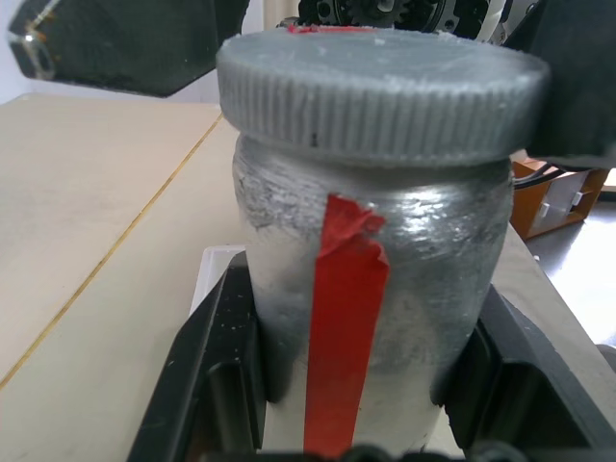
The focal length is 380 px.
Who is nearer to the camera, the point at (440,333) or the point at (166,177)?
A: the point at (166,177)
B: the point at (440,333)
B
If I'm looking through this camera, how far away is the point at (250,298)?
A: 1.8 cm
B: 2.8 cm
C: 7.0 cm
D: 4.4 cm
C
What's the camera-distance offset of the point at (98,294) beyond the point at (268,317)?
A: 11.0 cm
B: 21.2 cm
B
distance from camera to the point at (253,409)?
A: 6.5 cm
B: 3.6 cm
A
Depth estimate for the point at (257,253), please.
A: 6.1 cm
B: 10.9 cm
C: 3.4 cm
A
